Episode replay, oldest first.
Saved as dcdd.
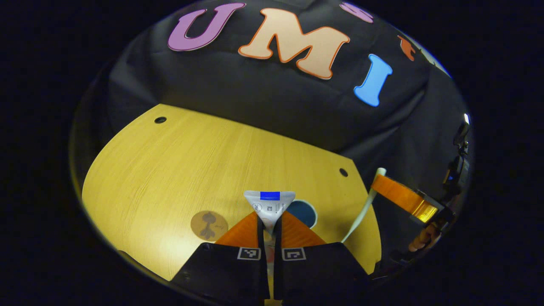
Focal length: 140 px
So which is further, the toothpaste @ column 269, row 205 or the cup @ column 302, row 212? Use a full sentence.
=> Depth comparison of the toothpaste @ column 269, row 205 and the cup @ column 302, row 212: the farther is the cup.
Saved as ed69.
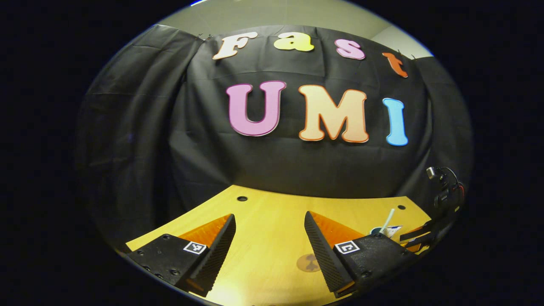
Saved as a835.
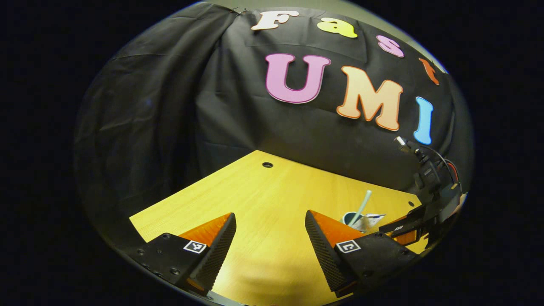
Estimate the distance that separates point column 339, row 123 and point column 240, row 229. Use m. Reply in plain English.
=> Straight-line distance, point column 339, row 123 to point column 240, row 229: 0.617 m.
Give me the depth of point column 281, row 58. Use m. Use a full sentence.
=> The z-distance from the camera to point column 281, row 58 is 0.513 m.
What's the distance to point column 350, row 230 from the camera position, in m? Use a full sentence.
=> The camera is separated from point column 350, row 230 by 0.091 m.
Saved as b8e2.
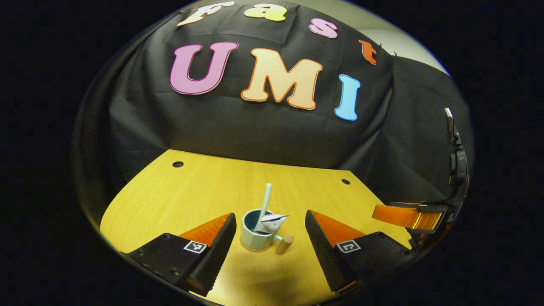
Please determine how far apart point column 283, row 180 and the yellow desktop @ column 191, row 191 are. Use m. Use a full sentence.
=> As the crow flies, point column 283, row 180 to the yellow desktop @ column 191, row 191 is 0.384 m.
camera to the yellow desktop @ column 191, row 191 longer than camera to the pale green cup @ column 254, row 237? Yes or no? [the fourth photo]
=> Yes.
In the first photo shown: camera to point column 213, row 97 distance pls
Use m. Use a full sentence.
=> From where the picture was taken, point column 213, row 97 is about 0.468 m away.
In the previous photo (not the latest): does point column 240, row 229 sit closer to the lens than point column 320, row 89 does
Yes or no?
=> Yes.
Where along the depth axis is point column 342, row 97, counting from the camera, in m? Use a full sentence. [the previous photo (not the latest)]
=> As far as I can tell, point column 342, row 97 is 0.507 m from the camera.
